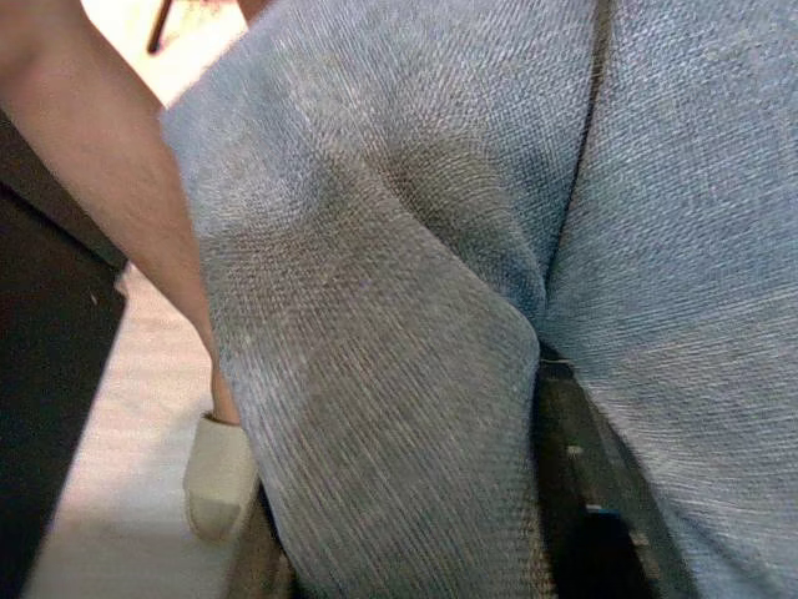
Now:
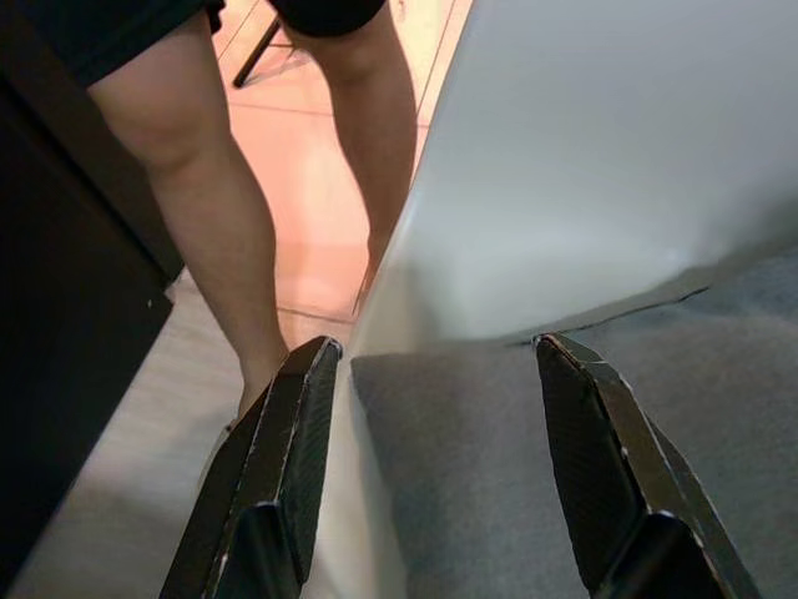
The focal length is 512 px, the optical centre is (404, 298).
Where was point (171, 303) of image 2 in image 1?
[124, 297]
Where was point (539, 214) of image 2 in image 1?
out of view
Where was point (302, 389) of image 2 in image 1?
on the gripper
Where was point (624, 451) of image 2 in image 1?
on the gripper
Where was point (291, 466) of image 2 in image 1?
on the gripper
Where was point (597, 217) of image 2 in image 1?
out of view
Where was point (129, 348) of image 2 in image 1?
[82, 354]
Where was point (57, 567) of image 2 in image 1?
out of view
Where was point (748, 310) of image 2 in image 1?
out of view
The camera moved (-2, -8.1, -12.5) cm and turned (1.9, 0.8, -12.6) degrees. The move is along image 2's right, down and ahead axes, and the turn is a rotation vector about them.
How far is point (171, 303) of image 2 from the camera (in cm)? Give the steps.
In image 1: (124, 297)
Lens distortion: small
With the camera's turn undone = (124, 297) rotated by (-1.9, -0.8, 12.6) degrees = (120, 252)
Shift in x = 120 - 171 = -51 px
Pixels from centre = 120 - 404 = -284 px
Depth = (focal length × move right - pixels from centre × move ahead) / shift = (512 × (-2) - (-284) × (-12.5)) / (-51) = (-1024 - 3550) / (-51) = -4574 / (-51) = 89.7 cm
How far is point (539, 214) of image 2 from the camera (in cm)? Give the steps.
In image 1: out of view, so can't triangulate
Depth ≈ 41.7 cm
